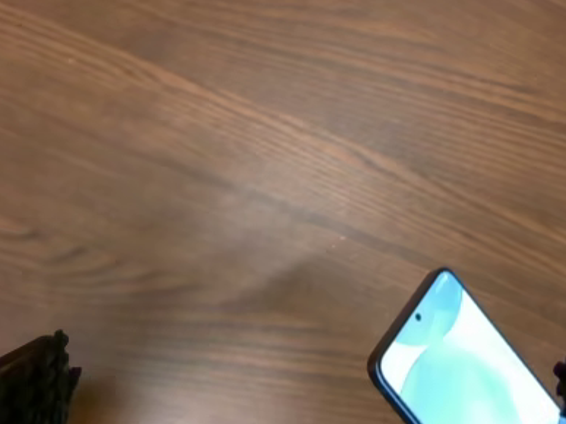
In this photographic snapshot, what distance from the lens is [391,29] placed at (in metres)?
0.43

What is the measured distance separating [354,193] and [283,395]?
18.9 centimetres

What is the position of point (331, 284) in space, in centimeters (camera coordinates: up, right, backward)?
(-6.5, 4.4, -42.7)

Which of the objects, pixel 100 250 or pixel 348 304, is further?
pixel 348 304

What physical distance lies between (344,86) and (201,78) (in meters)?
0.13

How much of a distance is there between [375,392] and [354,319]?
7.0 centimetres

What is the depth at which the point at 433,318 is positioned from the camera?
225mm

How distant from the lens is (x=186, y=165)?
1.344 feet

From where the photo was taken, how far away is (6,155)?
0.39 m

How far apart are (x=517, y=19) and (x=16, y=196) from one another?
485 millimetres

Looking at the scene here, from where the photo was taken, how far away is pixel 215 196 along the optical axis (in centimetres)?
41.3

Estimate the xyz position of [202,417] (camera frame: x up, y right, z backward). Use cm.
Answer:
(-17.5, -6.8, -41.2)

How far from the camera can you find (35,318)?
15.50 inches

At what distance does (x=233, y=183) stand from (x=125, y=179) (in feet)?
0.29

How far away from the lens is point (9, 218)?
0.39 m

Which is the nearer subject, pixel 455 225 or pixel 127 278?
pixel 127 278

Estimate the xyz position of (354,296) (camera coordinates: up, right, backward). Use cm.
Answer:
(-7.6, 6.5, -43.0)

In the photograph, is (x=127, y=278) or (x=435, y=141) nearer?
(x=127, y=278)

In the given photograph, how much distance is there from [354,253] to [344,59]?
0.583 feet

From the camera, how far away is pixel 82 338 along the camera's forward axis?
0.40 metres

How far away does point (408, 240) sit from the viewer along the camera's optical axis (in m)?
0.44
